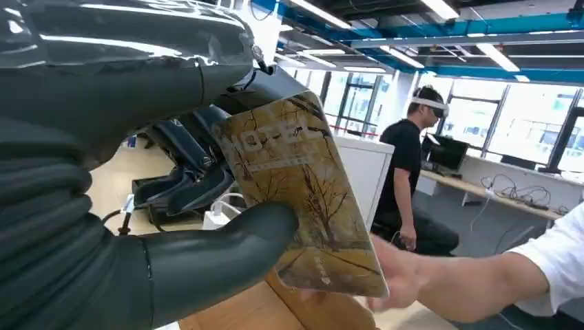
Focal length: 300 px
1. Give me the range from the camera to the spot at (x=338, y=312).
248 mm
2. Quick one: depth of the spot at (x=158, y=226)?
575 mm
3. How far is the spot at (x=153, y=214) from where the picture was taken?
581 mm
